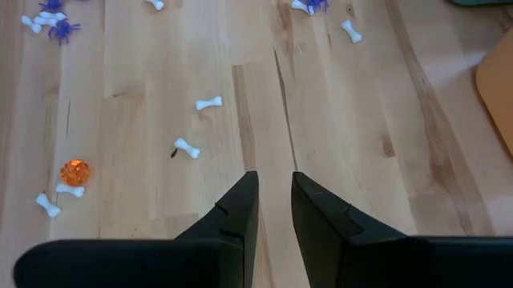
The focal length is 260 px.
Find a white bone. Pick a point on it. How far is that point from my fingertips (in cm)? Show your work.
Where the fingertips would meet: at (279, 186), depth ≈ 10.9 cm
White bone: at (193, 151), depth ≈ 23.3 cm
Forward = object depth - fingertip depth = 23.3 - 10.9 = 12.4 cm
Right of the fingertips ≈ -6.4 cm
Down from the fingertips ≈ -1.0 cm
Total distance = sqrt(forward^2 + right^2 + down^2) = sqrt(12.4^2 + (-6.4)^2 + (-1.0)^2) = 14.0 cm
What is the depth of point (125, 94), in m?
0.255
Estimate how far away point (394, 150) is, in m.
0.224
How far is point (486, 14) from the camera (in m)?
0.251
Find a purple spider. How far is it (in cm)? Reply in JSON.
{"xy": [62, 29], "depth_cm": 27.9}
